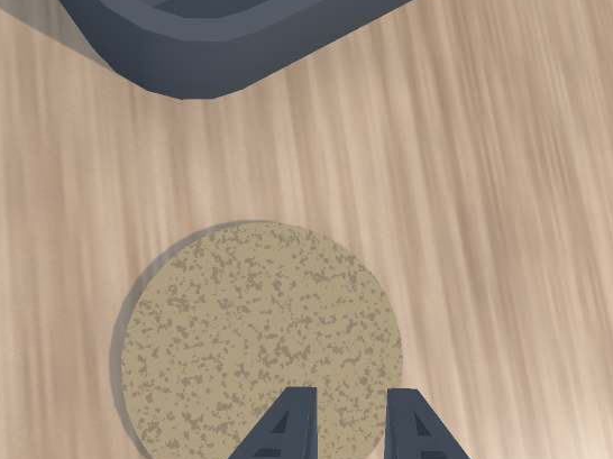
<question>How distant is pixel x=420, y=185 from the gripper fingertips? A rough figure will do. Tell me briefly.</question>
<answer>14 centimeters.</answer>
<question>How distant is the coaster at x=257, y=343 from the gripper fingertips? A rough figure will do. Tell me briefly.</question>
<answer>10 centimeters.</answer>
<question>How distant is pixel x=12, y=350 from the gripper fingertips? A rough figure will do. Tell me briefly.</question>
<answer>12 centimeters.</answer>
